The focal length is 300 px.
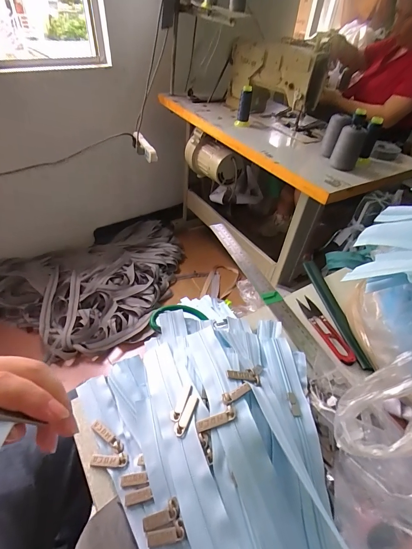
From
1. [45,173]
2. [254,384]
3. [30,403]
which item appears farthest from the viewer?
[45,173]

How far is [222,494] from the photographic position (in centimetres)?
23.9

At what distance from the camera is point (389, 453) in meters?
0.228

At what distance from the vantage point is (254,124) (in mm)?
1126

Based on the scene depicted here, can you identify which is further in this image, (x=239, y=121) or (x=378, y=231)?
(x=239, y=121)

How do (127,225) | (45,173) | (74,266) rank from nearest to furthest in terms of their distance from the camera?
(45,173) < (74,266) < (127,225)

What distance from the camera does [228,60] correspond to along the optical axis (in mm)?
1245

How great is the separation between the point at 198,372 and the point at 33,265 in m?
1.264

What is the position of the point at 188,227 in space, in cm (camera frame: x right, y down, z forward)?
(-10.0, -27.1, 171.6)

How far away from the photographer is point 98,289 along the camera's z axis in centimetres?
127.0

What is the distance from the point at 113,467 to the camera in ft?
0.940

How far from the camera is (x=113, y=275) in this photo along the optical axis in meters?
1.333

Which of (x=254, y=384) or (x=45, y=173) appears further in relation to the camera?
(x=45, y=173)

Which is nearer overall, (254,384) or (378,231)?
(254,384)

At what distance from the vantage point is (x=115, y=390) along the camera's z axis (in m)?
0.330

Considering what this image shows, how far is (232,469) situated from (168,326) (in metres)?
0.192

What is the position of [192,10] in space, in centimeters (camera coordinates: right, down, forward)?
(-5.3, -101.9, 115.1)

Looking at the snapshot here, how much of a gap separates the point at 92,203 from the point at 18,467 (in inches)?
48.80

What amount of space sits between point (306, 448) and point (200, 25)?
4.923ft

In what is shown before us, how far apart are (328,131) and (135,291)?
0.944m

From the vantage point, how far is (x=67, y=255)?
4.665 feet

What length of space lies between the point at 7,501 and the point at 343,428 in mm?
435

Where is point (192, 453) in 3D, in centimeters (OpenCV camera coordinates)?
(-1.1, 15.6, 25.9)
